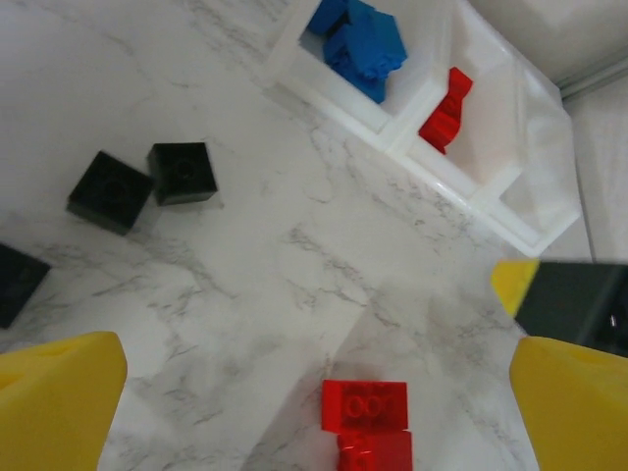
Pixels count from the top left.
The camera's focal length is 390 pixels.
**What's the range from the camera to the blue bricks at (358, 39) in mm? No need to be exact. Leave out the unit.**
309

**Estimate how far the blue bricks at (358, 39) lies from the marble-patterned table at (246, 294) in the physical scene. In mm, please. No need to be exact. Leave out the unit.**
221

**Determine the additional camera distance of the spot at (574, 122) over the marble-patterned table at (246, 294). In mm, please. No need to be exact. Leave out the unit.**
483

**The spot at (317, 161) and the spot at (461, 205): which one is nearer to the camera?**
spot at (317, 161)

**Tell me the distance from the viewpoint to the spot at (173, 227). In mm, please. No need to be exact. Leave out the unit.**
233

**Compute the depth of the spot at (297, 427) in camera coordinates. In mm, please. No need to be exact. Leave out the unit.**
247

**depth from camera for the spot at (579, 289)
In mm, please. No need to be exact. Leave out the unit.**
187

